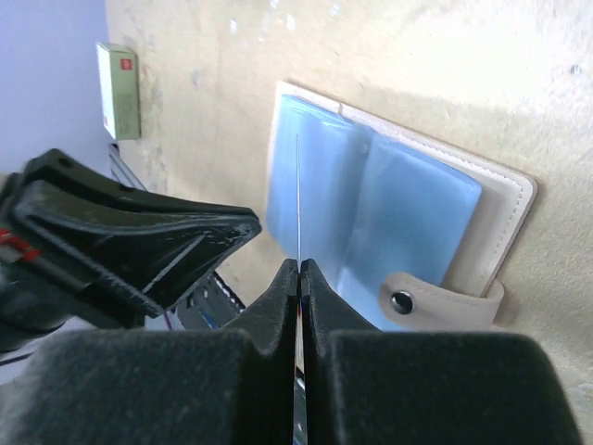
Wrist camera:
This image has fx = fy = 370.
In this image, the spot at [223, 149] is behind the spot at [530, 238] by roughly 18.1 centimeters.
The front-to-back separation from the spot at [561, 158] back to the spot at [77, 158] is 51.6 centimeters.
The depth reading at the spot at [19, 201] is 16.5 centimeters.
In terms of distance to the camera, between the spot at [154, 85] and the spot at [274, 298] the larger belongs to the spot at [154, 85].
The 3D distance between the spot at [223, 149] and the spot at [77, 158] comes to 46.3 centimeters.
